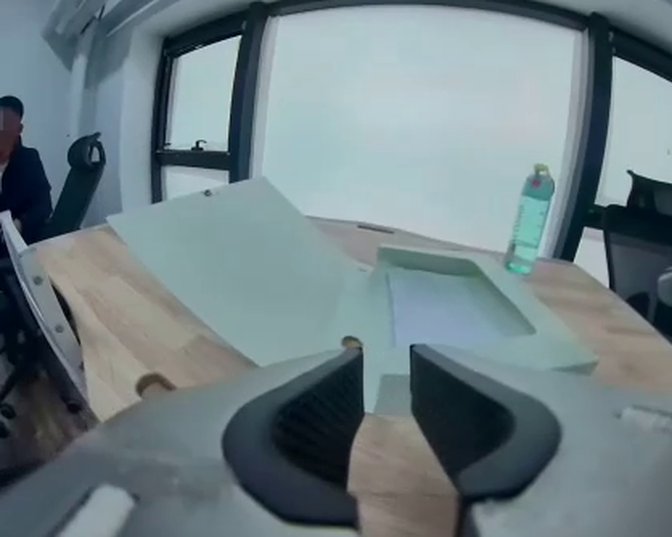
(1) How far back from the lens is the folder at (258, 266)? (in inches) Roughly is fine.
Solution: Roughly 11 inches.
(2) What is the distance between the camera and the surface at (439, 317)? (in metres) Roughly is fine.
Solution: Roughly 0.33 metres.
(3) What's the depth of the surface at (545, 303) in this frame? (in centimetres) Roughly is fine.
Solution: Roughly 38 centimetres.
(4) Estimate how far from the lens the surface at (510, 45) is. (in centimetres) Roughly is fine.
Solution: Roughly 57 centimetres.
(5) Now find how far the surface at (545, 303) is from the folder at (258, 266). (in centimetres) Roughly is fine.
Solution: Roughly 52 centimetres.
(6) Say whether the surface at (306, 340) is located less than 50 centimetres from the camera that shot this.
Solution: Yes.
